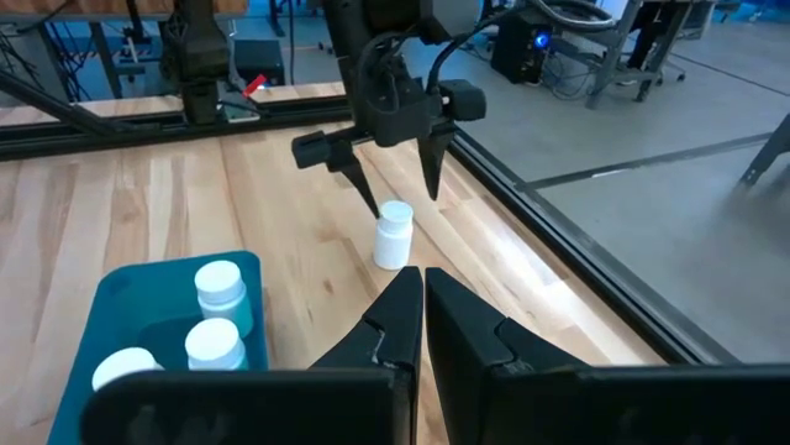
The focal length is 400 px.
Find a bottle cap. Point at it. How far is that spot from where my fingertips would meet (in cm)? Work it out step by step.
Where the fingertips would meet: pixel (430, 289), depth ≈ 10.9 cm
Bottle cap: pixel (215, 346), depth ≈ 27.9 cm
Ahead = object depth − fingertip depth = 27.9 − 10.9 = 17.0 cm
Right of the fingertips ≈ -13.3 cm
Down from the fingertips ≈ 6.9 cm
Straight-line distance = √(ahead² + right² + down²) = √(17.0² + (-13.3)² + 6.9²) = 22.7 cm
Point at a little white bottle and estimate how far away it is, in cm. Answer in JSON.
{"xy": [224, 300], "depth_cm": 32.9}
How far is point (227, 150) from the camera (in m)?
0.622
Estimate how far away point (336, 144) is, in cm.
35.8
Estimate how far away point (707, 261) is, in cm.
186.6
